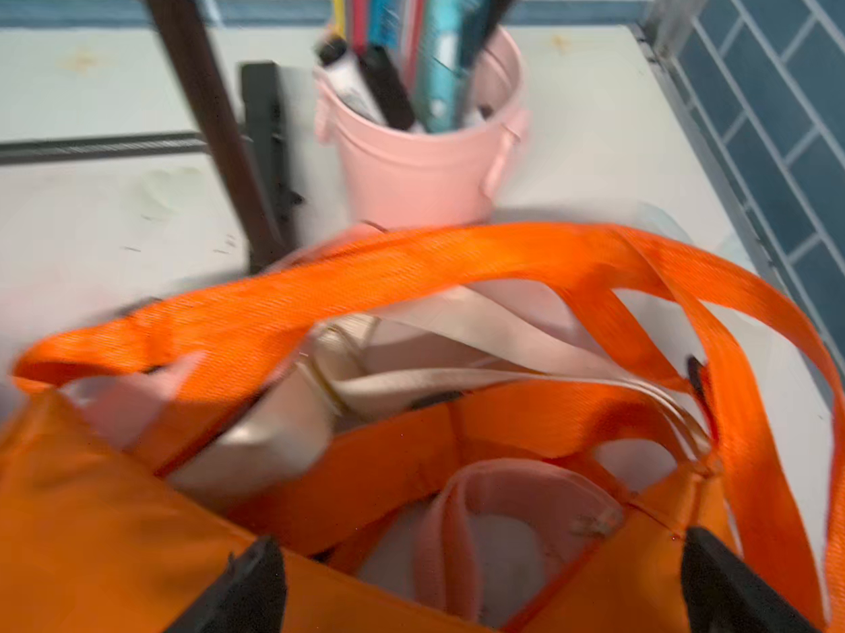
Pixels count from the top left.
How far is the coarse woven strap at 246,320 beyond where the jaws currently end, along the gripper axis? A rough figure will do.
Looks like 5 inches.
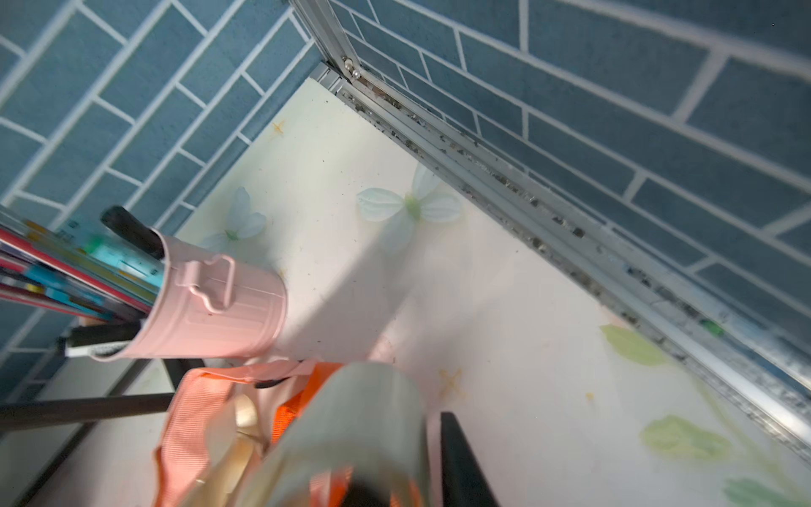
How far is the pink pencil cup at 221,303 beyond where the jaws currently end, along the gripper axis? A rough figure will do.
Looks like 5 inches.
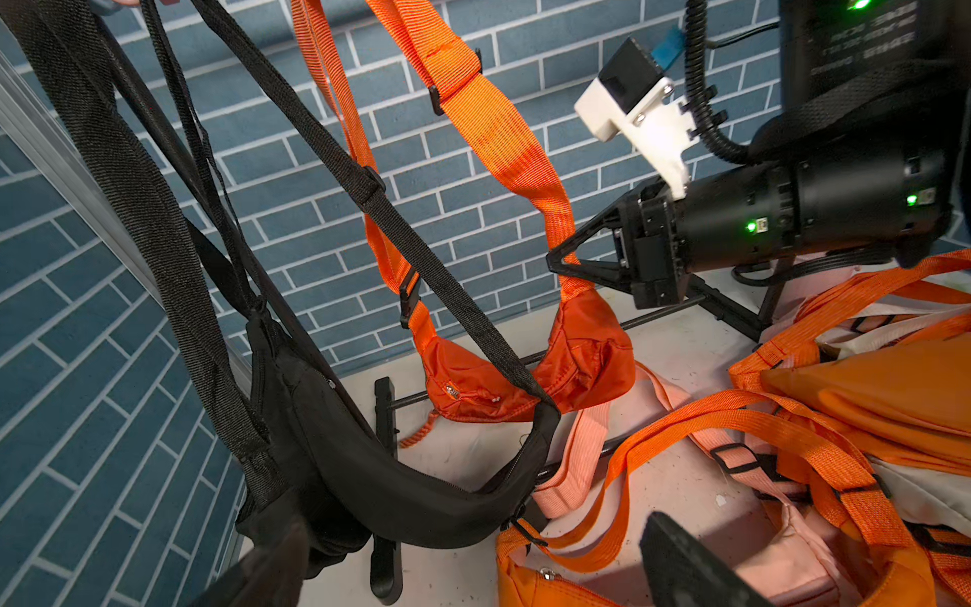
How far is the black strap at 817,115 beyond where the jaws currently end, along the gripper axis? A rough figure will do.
Looks like 4 inches.
